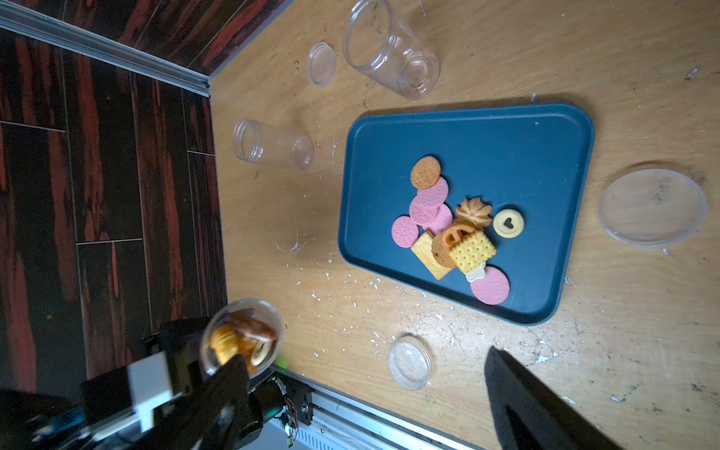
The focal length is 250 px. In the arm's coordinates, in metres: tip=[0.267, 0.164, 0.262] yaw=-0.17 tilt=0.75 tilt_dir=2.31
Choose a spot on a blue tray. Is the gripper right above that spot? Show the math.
Blue tray: pixel (513, 153)
Spot straight below the gripper: (492, 265)
Error right in the picture: about 0.019 m
Error up in the picture: about 0.119 m
Picture right, in the arm's axes = (cos(yaw), sin(yaw)) = (cos(-0.17), sin(-0.17)) = (0.986, -0.169)
Picture up, in the arm's axes = (-sin(yaw), cos(yaw)) = (0.169, 0.986)
Move = error right * picture right + error up * picture up = 0.019 * (0.986, -0.169) + 0.119 * (0.169, 0.986) = (0.039, 0.114) m
Target = tip + move = (0.267, 0.164) + (0.039, 0.114) = (0.306, 0.278) m
Distance to move = sqrt(0.039^2 + 0.114^2) = 0.120 m
Lined up (within 0.02 m)? 0.120 >= 0.02, so no
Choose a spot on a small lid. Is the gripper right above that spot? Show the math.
Small lid: pixel (653, 203)
Spot straight below the gripper: (492, 265)
Error right in the picture: about 0.127 m
Error up in the picture: about 0.065 m
Picture right, in the arm's axes = (cos(yaw), sin(yaw)) = (cos(-0.17), sin(-0.17)) = (0.986, -0.169)
Picture up, in the arm's axes = (-sin(yaw), cos(yaw)) = (0.169, 0.986)
Move = error right * picture right + error up * picture up = 0.127 * (0.986, -0.169) + 0.065 * (0.169, 0.986) = (0.136, 0.043) m
Target = tip + move = (0.267, 0.164) + (0.136, 0.043) = (0.403, 0.207) m
Distance to move = sqrt(0.136^2 + 0.043^2) = 0.143 m
Lined up (within 0.02 m)? 0.143 >= 0.02, so no
